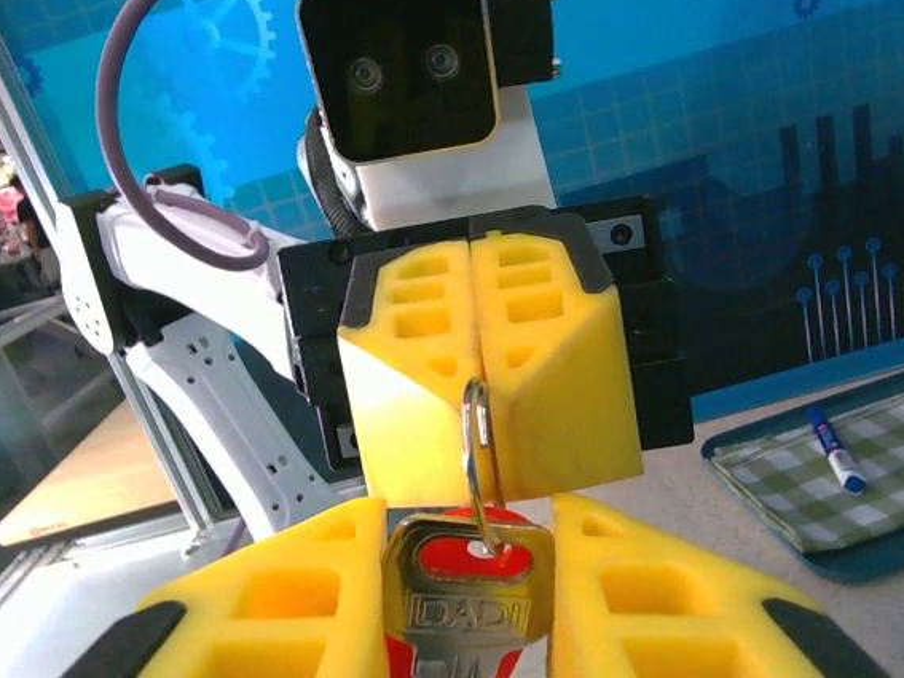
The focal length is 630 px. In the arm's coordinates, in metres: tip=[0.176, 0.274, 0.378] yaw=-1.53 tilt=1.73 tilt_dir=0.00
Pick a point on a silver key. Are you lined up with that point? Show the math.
Silver key: at (466, 608)
Spot straight below the gripper: (469, 533)
Error right in the picture ≈ -0.002 m
Error up in the picture ≈ -0.013 m
Picture right, in the arm's axes = (cos(yaw), sin(yaw)) = (cos(-1.53), sin(-1.53)) = (0.041, -0.999)
Picture up, in the arm's axes = (-sin(yaw), cos(yaw)) = (0.999, 0.041)
Move = error right * picture right + error up * picture up = -0.002 * (0.041, -0.999) + (-0.013) * (0.999, 0.041) = (-0.013, 0.001) m
Target = tip + move = (0.176, 0.274) + (-0.013, 0.001) = (0.163, 0.275) m
Distance to move = sqrt((-0.013)^2 + 0.001^2) = 0.013 m
Lined up (within 0.02 m)? 0.013 < 0.02, so yes
